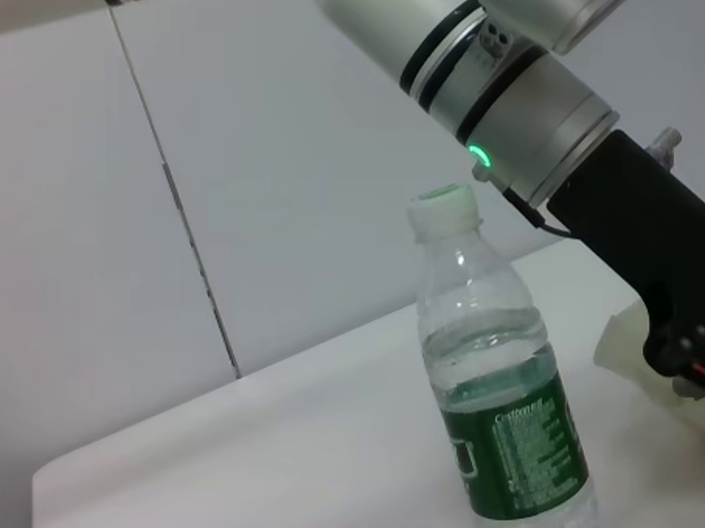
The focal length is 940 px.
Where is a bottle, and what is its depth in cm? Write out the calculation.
Location: (488, 357)
Edge pixels: (430, 383), (549, 348)
Size in pixels = sqrt((549 - 430)**2 + (383 - 348)**2) = 124 px
True size ~ 5.7 cm
Distance from the camera = focal length * true size / size in pixels = 940 * 5.7 / 124 = 43.2 cm
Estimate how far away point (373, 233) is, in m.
0.93
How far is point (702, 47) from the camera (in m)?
0.80
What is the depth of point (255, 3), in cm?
86.8
